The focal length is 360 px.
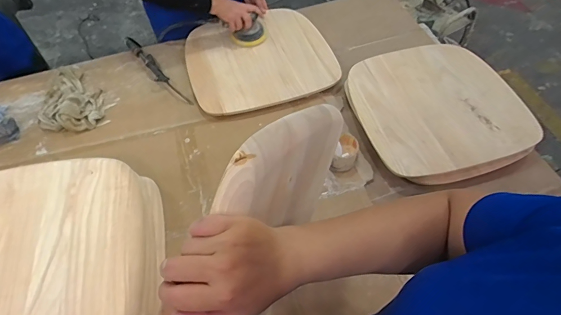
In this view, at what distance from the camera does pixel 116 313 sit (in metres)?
0.625

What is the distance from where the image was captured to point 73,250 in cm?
69.3

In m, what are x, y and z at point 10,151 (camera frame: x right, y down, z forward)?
(-0.714, -0.017, 0.957)

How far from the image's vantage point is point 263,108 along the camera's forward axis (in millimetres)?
1022

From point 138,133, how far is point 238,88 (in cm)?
30.3

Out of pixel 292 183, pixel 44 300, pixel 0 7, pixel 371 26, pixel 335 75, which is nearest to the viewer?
pixel 292 183

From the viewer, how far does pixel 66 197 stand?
2.470 ft

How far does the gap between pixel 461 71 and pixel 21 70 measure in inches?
52.95

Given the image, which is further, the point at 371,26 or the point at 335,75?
the point at 371,26

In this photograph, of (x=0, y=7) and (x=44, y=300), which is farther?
(x=0, y=7)

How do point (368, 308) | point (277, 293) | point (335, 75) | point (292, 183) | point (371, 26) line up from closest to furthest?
point (277, 293)
point (292, 183)
point (368, 308)
point (335, 75)
point (371, 26)

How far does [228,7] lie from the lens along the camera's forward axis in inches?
41.84

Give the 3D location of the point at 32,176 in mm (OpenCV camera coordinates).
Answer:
(-536, 41, 782)

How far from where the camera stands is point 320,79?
105.3 cm

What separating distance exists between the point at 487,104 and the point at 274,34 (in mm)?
653

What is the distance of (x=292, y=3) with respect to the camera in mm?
2529

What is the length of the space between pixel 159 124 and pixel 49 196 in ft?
1.130

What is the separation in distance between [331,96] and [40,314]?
2.733 feet

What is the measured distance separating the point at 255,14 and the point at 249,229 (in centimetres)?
93.3

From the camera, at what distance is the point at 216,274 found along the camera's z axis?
0.291 metres

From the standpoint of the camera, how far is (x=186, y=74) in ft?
3.550

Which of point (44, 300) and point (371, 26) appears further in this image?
point (371, 26)

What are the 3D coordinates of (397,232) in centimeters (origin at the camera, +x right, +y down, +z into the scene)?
(12.7, 8.2, 39.3)
